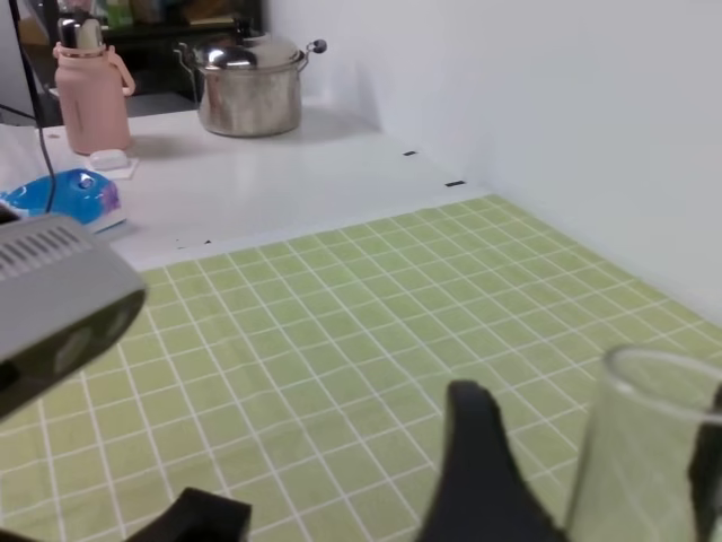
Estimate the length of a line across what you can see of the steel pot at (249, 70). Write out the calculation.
Actual span ≈ 19.3 cm
Edge pixels: (234, 136), (254, 34)
Span in pixels = √((254 − 234)² + (136 − 34)²) = 104 px
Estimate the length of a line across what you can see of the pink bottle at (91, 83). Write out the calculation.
Actual span ≈ 12.6 cm
Edge pixels: (57, 90), (131, 76)
Span in pixels = √((131 − 57)² + (90 − 76)²) = 75 px
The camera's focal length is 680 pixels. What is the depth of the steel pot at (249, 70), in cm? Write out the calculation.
Distance from the camera = focal length × actual span / span in pixels = 680 × 19.3 / 104 = 126.2 cm
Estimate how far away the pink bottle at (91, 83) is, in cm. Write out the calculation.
Distance from the camera = focal length × actual span / span in pixels = 680 × 12.6 / 75 = 114.2 cm
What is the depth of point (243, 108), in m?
1.241
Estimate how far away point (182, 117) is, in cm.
134.6
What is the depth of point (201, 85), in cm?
126.7
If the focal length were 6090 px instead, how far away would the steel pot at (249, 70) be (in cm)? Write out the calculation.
Distance from the camera = focal length × actual span / span in pixels = 6090 × 19.3 / 104 = 1130.2 cm
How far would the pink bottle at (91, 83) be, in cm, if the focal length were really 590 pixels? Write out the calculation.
Distance from the camera = focal length × actual span / span in pixels = 590 × 12.6 / 75 = 99.1 cm
